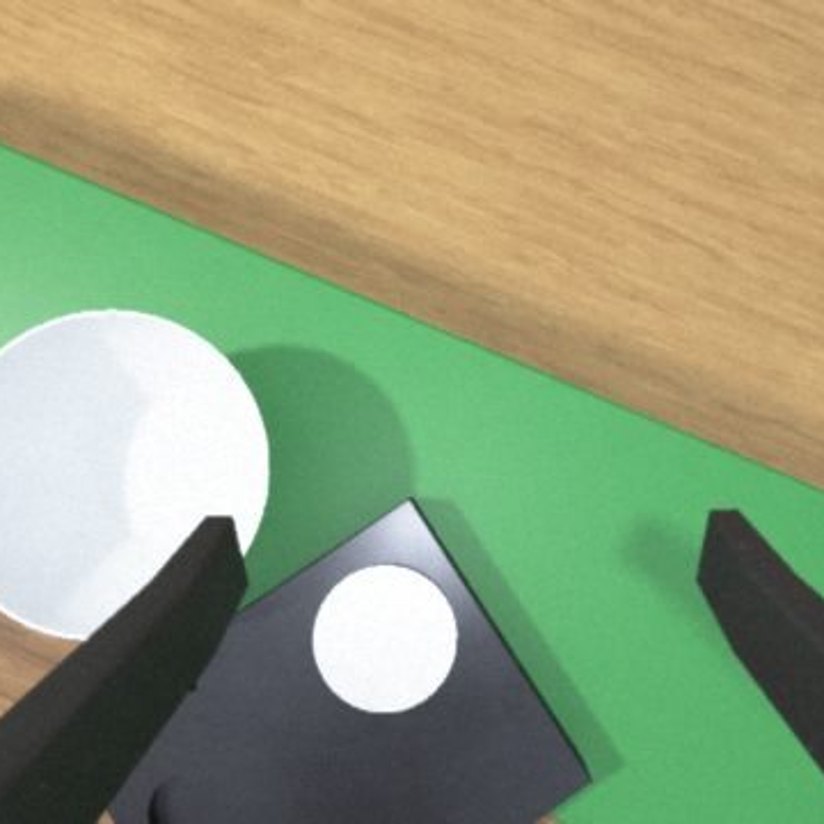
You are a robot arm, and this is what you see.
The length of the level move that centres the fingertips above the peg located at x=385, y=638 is 4.9 cm.
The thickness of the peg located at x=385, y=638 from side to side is 4.7 cm.
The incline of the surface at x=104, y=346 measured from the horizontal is 61°.
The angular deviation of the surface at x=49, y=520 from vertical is 36°.
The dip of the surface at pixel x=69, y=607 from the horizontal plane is 65°.
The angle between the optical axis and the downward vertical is 6°.
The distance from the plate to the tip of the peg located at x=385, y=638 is 0.7 cm.
